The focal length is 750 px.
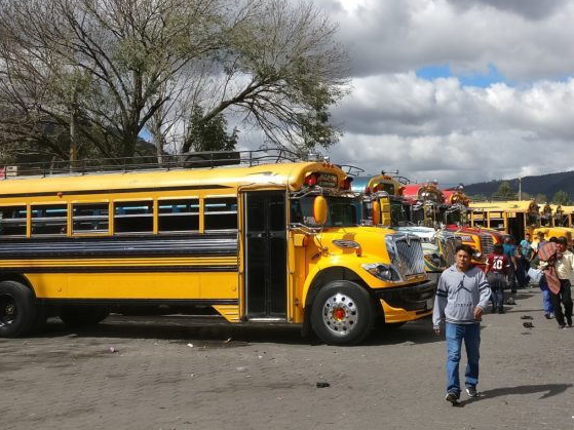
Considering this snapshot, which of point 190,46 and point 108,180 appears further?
point 190,46

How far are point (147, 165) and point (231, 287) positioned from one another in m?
3.15

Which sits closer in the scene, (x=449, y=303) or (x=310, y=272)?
(x=449, y=303)

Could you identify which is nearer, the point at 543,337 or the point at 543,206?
the point at 543,337

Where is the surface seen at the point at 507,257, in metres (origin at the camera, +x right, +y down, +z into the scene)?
(6.04, 1.16, 20.23)

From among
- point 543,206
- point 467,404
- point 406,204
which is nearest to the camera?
point 467,404

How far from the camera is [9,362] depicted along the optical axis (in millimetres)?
11461

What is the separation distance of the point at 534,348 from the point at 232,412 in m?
5.52

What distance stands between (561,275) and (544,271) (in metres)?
0.30

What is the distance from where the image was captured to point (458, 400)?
25.2ft

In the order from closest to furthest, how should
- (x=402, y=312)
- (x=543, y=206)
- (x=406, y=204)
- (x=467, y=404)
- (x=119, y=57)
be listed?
(x=467, y=404) → (x=402, y=312) → (x=406, y=204) → (x=119, y=57) → (x=543, y=206)

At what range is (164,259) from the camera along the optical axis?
42.2ft

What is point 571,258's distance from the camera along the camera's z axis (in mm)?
13345

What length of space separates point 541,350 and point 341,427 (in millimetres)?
5191

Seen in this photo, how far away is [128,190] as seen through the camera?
13.3 m

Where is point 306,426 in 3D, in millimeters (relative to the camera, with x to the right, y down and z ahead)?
(191, 1947, 7085)

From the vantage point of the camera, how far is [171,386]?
9.24 meters

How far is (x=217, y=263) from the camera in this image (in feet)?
40.8

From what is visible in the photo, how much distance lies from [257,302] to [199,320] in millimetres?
1224

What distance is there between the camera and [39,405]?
332 inches

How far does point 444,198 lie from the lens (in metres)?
26.6

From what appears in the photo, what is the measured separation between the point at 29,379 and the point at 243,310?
345 cm

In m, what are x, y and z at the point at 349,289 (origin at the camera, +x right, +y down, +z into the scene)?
(0.97, 1.15, 11.62)
